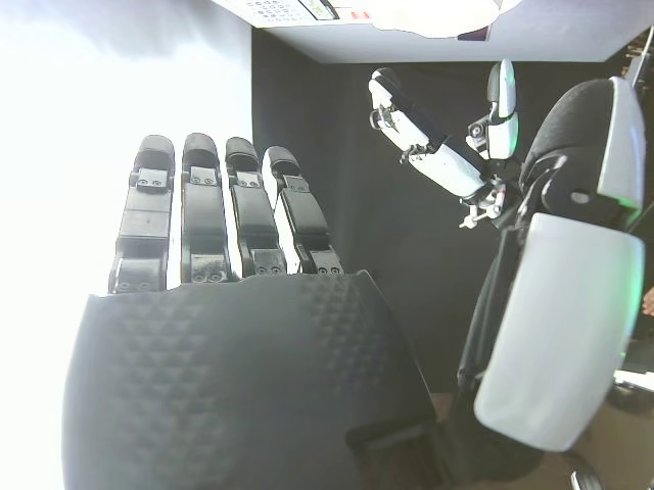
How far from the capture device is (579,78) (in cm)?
60.5

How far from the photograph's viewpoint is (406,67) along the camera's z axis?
685mm
